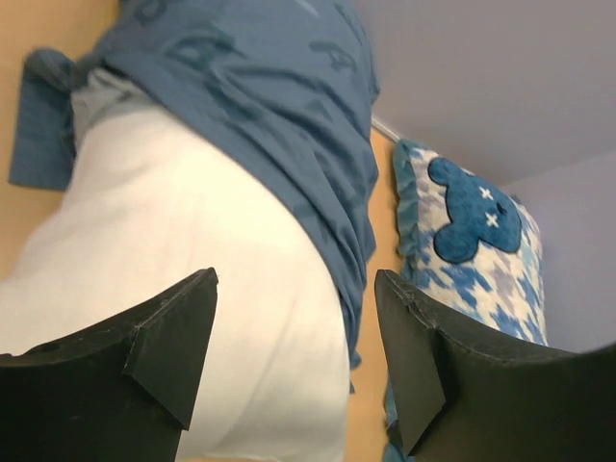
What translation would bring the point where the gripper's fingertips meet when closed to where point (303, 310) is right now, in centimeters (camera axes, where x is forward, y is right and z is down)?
(12.3, 0.1, 3.7)

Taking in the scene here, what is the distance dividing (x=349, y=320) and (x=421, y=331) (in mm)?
256

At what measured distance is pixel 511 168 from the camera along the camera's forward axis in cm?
89.7

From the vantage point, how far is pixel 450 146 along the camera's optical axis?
844mm

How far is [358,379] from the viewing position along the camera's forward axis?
0.57 m

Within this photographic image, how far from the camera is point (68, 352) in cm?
7.1

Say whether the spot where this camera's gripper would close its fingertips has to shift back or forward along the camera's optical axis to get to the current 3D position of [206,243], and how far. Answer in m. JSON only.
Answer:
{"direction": "forward", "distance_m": 0.085}

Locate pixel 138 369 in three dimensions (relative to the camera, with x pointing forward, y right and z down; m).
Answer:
(0.082, -0.038, 0.029)

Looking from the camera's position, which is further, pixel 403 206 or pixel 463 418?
pixel 403 206

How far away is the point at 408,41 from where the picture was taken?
0.62 metres

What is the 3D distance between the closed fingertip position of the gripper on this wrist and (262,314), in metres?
0.11

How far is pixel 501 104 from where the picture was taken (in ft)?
2.35

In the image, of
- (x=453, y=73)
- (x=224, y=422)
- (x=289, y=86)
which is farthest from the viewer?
(x=453, y=73)

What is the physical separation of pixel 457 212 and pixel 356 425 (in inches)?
15.60

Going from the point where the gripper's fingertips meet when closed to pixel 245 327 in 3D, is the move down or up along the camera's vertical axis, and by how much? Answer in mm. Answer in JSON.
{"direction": "down", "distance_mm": 42}

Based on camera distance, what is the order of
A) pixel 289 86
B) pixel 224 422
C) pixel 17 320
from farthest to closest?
pixel 289 86
pixel 224 422
pixel 17 320

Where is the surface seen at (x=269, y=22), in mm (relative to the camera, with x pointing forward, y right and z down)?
(328, -36, -188)

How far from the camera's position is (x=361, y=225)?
0.34m

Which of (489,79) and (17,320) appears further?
(489,79)

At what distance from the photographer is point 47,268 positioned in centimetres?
20.3

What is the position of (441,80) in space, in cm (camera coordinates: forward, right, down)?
(67.9, 23.7, -28.3)

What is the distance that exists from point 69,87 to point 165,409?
365 mm

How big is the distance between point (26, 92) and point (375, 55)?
510 millimetres

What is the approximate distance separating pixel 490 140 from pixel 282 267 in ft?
2.37

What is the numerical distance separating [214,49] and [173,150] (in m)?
0.10

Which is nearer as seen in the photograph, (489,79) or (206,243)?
(206,243)

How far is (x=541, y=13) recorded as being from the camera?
1.807 feet
